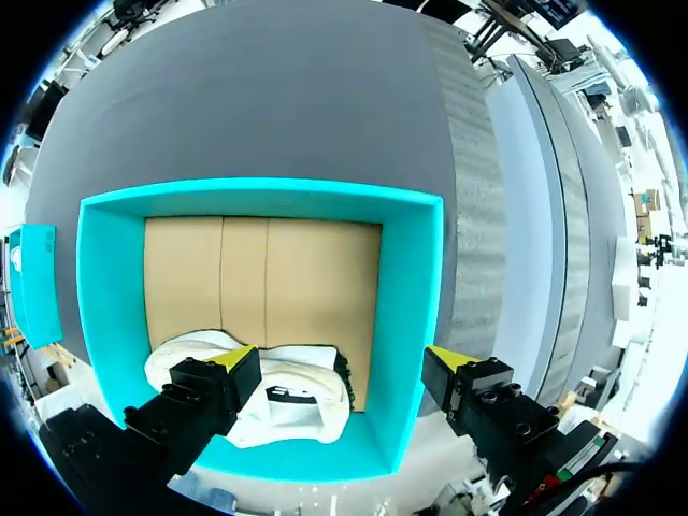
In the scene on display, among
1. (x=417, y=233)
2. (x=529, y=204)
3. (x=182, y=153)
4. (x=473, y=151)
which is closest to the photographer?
(x=417, y=233)

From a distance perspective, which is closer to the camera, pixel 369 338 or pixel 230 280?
pixel 230 280

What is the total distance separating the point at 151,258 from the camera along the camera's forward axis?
0.249 meters

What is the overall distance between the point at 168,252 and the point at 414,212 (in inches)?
12.58

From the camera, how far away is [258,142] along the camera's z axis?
10.66 inches

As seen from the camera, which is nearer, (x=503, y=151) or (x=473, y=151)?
(x=473, y=151)

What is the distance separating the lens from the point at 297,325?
283 mm

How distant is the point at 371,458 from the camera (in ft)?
0.642

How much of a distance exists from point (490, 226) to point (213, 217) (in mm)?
433

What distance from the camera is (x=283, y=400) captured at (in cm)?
24.1

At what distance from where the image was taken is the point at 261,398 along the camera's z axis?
187 mm

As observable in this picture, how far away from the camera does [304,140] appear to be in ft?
0.917

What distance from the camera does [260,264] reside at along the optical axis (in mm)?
275

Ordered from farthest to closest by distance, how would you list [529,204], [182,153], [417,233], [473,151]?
[529,204] > [473,151] > [182,153] > [417,233]

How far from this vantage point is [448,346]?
0.325 m

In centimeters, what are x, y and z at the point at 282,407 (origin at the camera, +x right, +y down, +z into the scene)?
(-7.5, 18.1, 23.6)

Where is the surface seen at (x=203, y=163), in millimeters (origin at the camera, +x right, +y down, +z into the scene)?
(-199, -144, 260)

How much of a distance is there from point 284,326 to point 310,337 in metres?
0.037

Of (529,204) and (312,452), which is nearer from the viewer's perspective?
(312,452)

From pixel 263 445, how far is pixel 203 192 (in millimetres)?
288

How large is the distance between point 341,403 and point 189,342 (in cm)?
20.2

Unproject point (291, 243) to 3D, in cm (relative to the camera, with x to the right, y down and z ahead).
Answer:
(-6.3, -2.5, 27.9)

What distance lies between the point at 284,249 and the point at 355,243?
9.0cm
